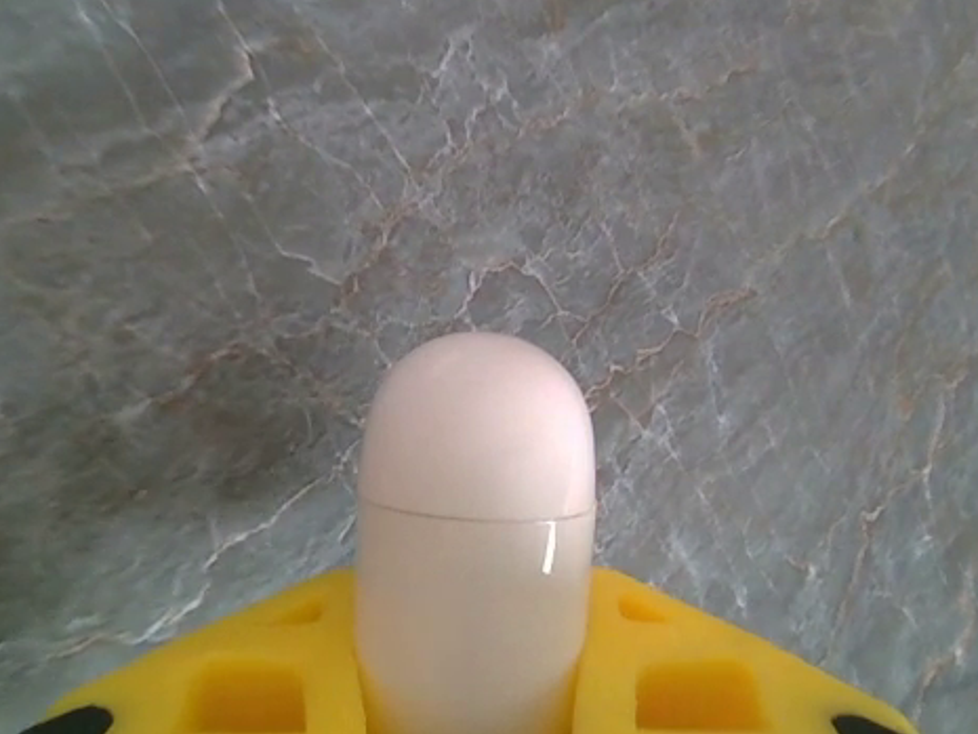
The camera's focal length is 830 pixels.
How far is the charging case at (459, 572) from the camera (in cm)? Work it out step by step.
Actual size ≈ 2.0 cm
Opposite edges: (356, 570), (589, 576)
Apparent size = √((589 − 356)² + (576 − 570)²) = 233 px
Distance = focal length × actual size / apparent size = 830 × 2.0 / 233 = 7.1 cm
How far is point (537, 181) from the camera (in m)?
0.177
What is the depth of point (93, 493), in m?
0.116
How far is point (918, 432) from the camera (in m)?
0.282
